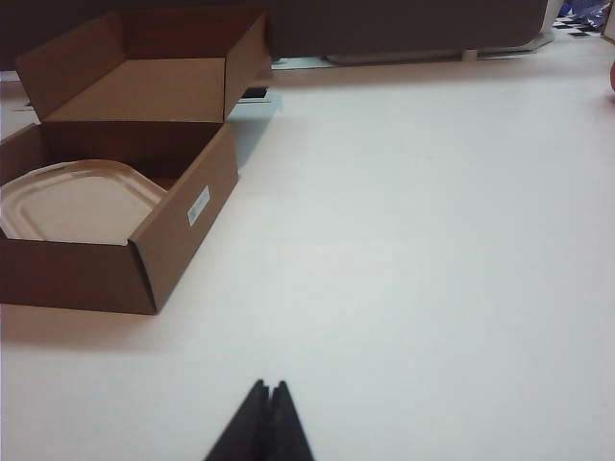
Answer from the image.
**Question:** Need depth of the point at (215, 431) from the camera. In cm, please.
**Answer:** It's roughly 22.6 centimetres from the lens.

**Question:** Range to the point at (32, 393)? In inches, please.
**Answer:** 9.9 inches, roughly.

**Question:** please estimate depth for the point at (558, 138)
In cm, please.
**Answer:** I'd estimate 47.7 centimetres.

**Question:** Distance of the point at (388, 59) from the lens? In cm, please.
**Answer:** The depth is 73.2 centimetres.

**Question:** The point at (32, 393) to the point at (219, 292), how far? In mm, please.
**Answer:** roughly 122 millimetres

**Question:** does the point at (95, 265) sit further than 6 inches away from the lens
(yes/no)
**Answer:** Yes.

